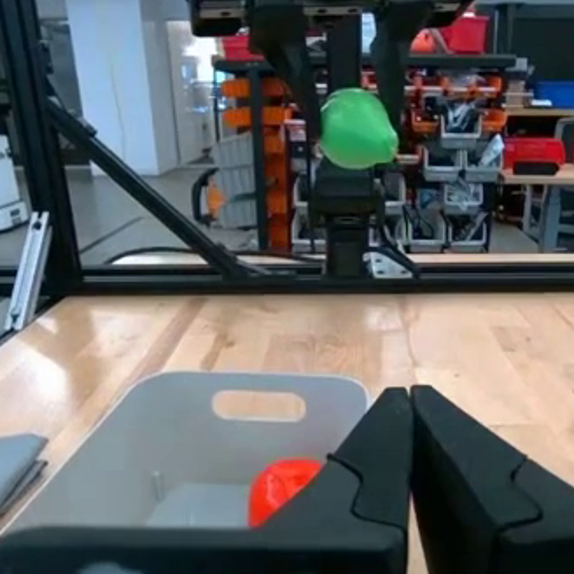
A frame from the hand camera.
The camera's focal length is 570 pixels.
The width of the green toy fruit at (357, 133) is 4 centimetres.
